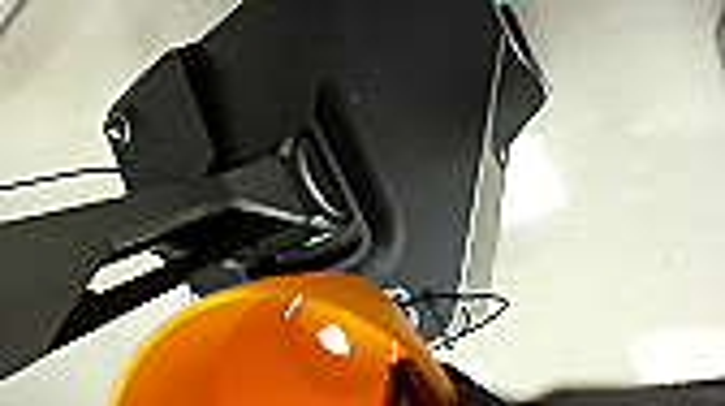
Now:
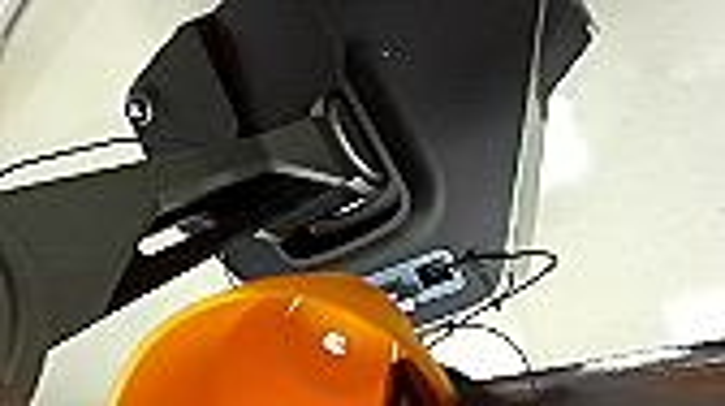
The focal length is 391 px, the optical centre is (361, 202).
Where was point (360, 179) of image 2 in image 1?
[322, 218]
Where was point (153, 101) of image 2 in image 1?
[131, 123]
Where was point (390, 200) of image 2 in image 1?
[353, 236]
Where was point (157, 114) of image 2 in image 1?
[135, 136]
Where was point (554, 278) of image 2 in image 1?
[512, 317]
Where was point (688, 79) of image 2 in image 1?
[639, 137]
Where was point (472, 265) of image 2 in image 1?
[427, 304]
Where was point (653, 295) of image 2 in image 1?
[606, 339]
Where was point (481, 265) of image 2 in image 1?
[435, 304]
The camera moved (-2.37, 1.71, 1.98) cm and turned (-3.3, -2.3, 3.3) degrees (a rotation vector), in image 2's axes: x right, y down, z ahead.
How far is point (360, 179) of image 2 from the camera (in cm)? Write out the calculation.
Same point in image 1: (322, 218)
Lens distortion: small
Corrected for the turn = (322, 218) rotated by (3.3, 2.3, -3.3) degrees = (338, 197)
Disparity in x = 338 - 360 = -22 px
Pixels from centre = 338 - 361 = -23 px
Depth = (focal length * move right - pixels from centre * move ahead) / disparity = (391 * (-2.37) - (-23) * 1.98) / (-22) = (-926.67 - (-45.54)) / (-22) = -881.13 / (-22) = 40.1 cm
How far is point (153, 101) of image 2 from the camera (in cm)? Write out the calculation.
Same point in image 1: (131, 123)
Lens distortion: small
Corrected for the turn = (131, 123) rotated by (3.3, 2.3, -3.3) degrees = (144, 114)
Disparity in y = 114 - 101 = 13 px
Pixels from centre = 114 - 202 = -88 px
Depth = (focal length * move down - pixels from centre * move ahead) / disparity = (391 * 1.71 - (-88) * 1.98) / 13 = (668.61 - (-174.24)) / 13 = 842.85 / 13 = 64.8 cm
